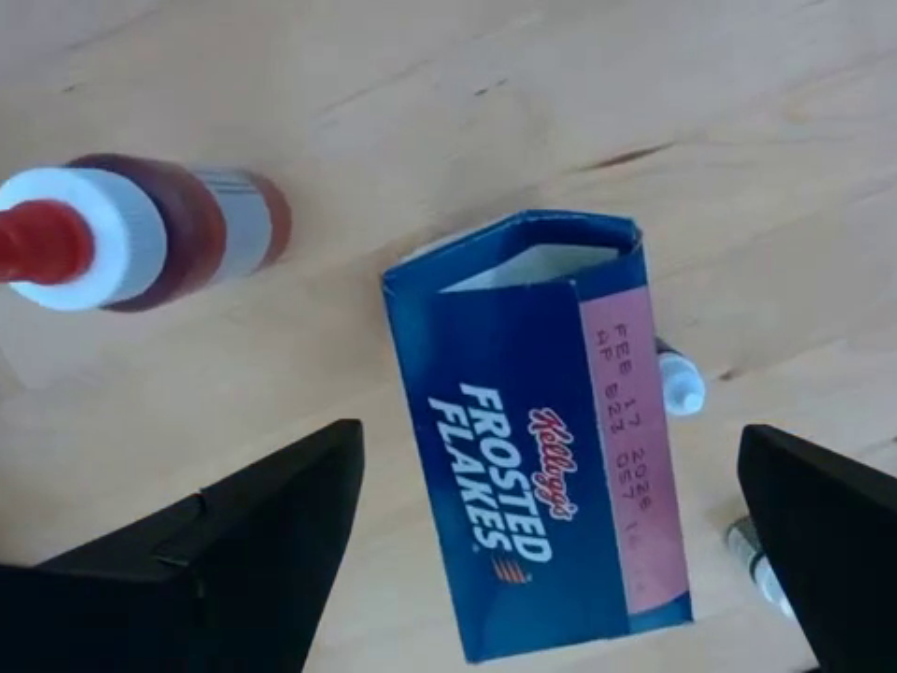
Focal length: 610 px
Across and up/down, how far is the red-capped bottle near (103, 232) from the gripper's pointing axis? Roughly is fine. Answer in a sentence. Move the gripper 8 centimetres to the left and 4 centimetres up.
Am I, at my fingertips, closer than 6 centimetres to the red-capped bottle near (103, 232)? Nope.
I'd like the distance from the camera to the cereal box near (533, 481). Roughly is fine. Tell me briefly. Maybe 10 centimetres.
